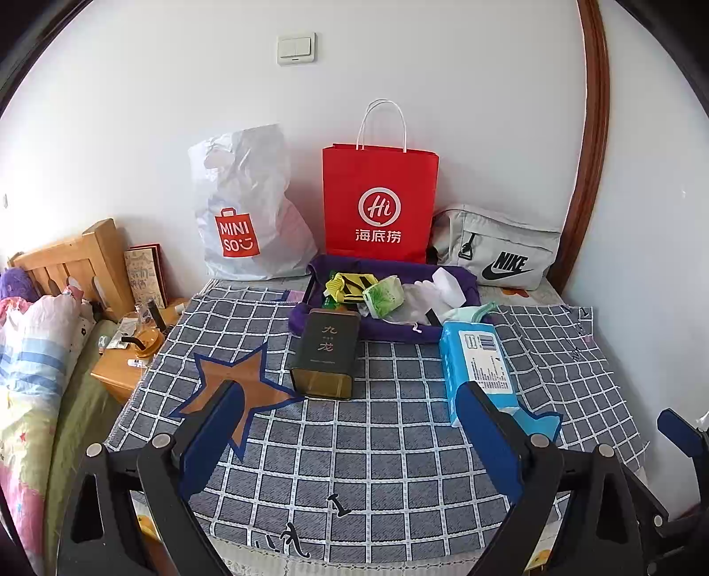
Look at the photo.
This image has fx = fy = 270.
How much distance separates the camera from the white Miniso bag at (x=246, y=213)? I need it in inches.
17.5 inches
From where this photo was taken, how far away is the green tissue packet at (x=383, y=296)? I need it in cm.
48.3 centimetres
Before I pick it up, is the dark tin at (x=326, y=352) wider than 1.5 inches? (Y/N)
Y
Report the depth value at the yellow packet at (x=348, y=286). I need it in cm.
50.5 centimetres
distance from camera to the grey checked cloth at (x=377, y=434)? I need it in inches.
12.7 inches
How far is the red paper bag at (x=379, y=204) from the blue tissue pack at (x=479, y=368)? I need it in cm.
36.4 centimetres
